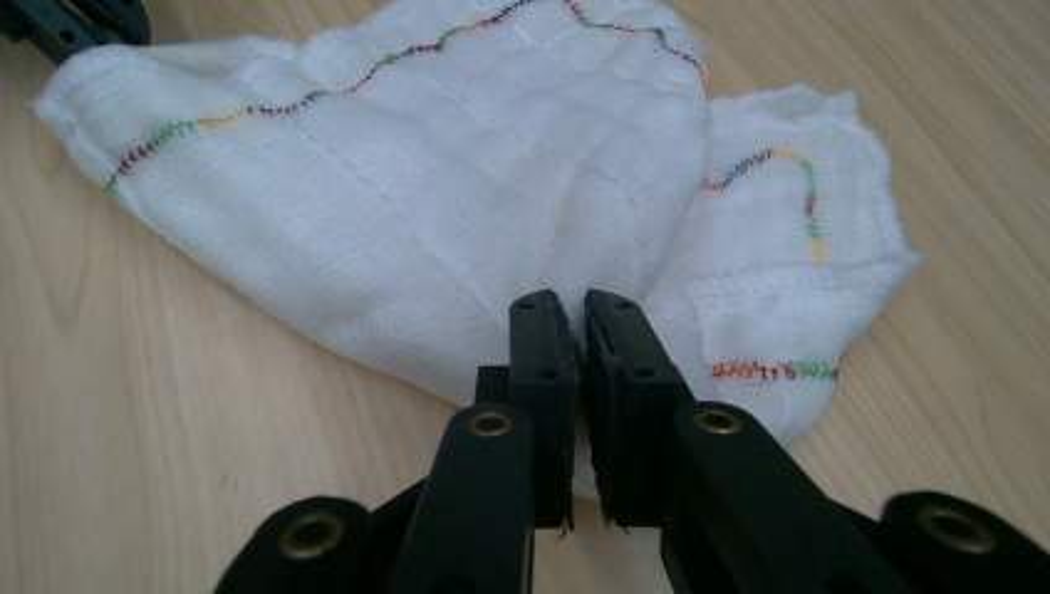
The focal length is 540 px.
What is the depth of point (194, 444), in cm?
12.7
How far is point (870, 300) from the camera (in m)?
0.139
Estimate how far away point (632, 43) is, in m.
0.181
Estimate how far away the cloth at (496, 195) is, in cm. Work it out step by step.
True size ≈ 22.1 cm
Edge pixels: (68, 147), (904, 241)
Size in pixels = sqrt((904 - 68)^2 + (241 - 147)^2) = 841 px
Depth = focal length * true size / size in pixels = 540 * 22.1 / 841 = 14.2 cm
